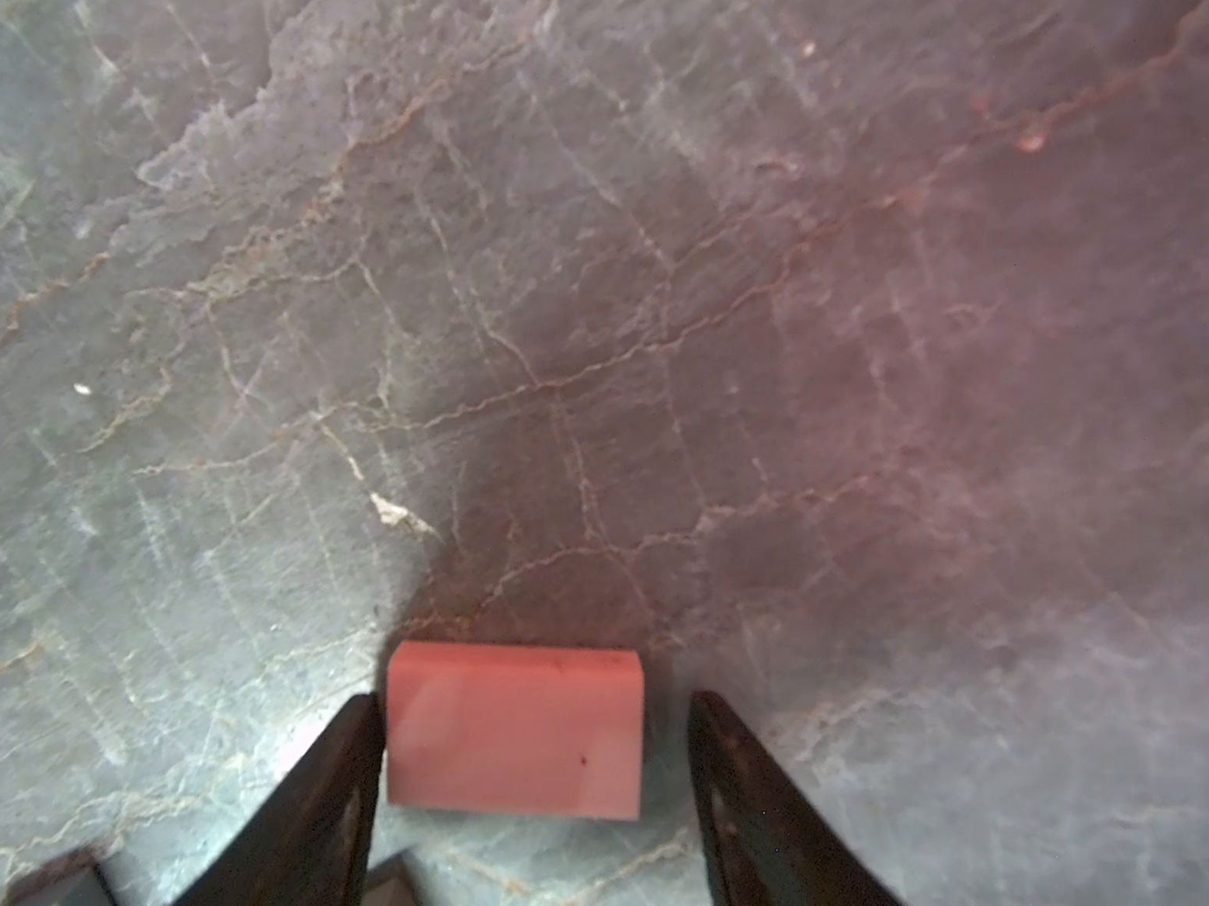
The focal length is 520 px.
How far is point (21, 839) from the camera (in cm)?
10.6
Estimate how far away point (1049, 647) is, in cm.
9.5
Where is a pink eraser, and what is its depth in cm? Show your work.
Location: (513, 726)
Edge pixels: (387, 724), (642, 735)
Size in pixels = √((642 − 387)² + (735 − 724)²) = 255 px
True size ≈ 4.4 cm
Depth = focal length × true size / size in pixels = 520 × 4.4 / 255 = 9.0 cm
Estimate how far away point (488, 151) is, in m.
0.094
